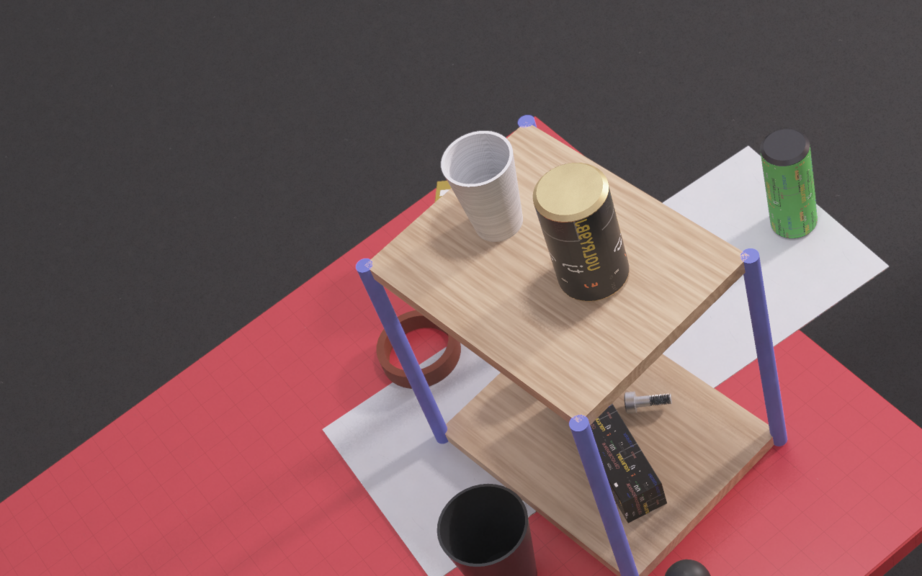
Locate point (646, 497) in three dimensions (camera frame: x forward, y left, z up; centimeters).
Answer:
(164.0, -18.6, -21.1)

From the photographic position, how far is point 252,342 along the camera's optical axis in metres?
1.95

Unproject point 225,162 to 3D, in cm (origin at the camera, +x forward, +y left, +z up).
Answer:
(304.5, 43.9, 23.5)

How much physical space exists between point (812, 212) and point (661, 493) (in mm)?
390

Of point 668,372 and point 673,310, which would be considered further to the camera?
point 668,372

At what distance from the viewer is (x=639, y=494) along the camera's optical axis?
163.0 cm

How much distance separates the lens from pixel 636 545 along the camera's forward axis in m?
1.64

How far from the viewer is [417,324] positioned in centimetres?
189.2

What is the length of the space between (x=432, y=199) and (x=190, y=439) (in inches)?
16.52

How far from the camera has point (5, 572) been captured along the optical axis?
182.9 cm

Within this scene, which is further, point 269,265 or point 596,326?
point 269,265

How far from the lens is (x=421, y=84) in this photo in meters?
3.05

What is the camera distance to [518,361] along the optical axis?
1.45m

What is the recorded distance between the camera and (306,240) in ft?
9.44

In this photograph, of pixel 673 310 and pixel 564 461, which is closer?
pixel 673 310

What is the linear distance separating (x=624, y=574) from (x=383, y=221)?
1.36 meters

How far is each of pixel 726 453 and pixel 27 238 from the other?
1.76 metres

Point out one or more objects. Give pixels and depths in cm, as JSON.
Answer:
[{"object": "bolt", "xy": [644, 401], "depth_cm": 172.6}]
